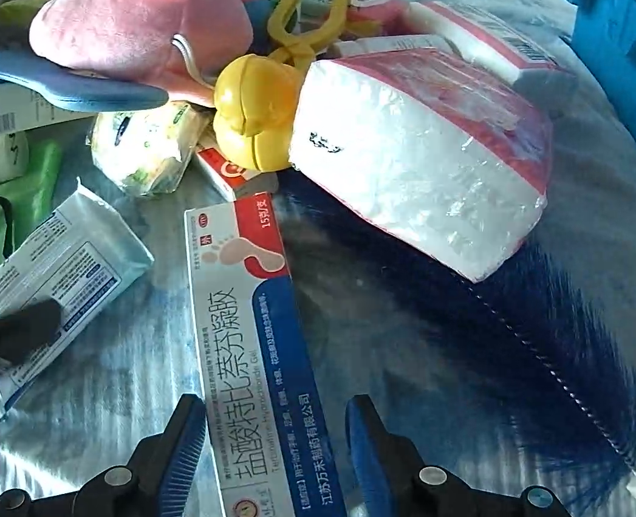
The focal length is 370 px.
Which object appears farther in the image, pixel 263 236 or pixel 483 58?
pixel 483 58

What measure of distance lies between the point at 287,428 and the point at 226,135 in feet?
0.381

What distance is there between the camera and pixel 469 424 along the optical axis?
5.07 inches

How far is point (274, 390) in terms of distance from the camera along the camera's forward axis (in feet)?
0.347

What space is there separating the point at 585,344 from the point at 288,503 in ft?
0.430

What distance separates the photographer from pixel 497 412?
0.130 m

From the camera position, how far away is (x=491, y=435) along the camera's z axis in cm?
12.6

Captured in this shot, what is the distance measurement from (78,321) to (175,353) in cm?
5.1

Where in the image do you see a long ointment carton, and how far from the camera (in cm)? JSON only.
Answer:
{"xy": [253, 366], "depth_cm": 11.0}

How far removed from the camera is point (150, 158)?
0.585 ft

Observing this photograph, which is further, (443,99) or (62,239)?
(62,239)

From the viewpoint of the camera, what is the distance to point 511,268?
0.460ft

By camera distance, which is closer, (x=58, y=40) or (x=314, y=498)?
(x=314, y=498)

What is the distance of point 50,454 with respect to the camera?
11.7 centimetres

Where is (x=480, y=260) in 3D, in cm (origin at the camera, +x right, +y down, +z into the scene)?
(5.5, -0.1, 11.8)

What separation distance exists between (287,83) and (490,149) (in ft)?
0.266

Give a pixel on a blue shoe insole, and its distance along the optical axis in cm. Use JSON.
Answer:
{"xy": [25, 73], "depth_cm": 14.4}

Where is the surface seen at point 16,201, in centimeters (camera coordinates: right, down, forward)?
(-19.3, -4.5, 18.5)

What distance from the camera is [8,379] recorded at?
121mm
